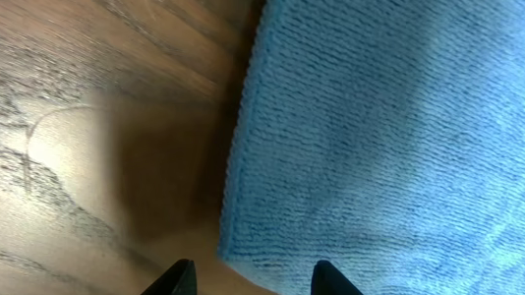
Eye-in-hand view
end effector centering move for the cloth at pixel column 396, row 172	0.06 m right, 0.01 m up
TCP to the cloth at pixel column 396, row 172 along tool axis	0.04 m
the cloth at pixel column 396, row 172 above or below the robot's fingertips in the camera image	above
